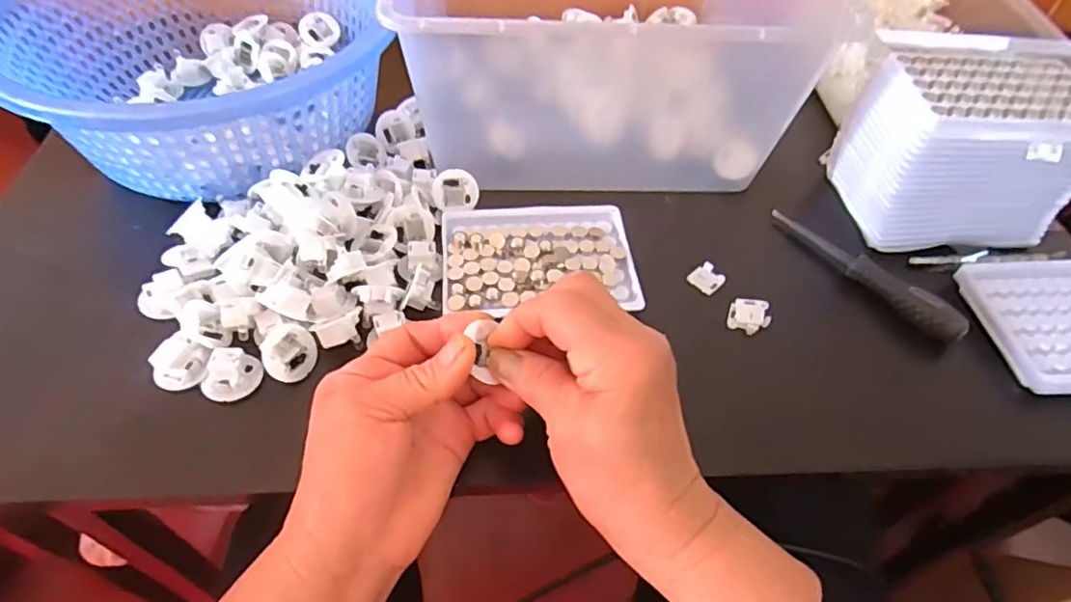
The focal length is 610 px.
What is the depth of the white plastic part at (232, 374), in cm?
35.3
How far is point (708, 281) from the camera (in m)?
0.422
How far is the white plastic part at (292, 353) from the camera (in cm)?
35.9
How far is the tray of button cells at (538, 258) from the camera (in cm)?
42.0
